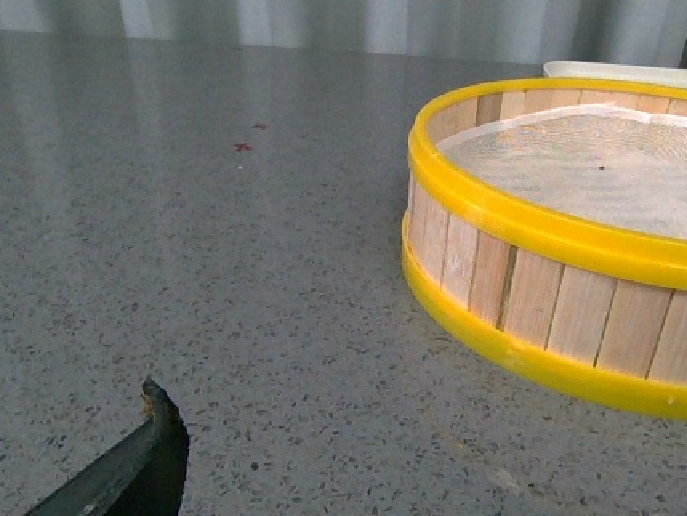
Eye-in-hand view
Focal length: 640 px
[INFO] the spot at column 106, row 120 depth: 19.6 inches
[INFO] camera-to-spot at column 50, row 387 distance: 8.9 inches
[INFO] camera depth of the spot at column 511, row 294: 8.8 inches
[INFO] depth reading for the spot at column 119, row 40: 30.8 inches
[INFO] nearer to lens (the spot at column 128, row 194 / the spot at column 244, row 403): the spot at column 244, row 403
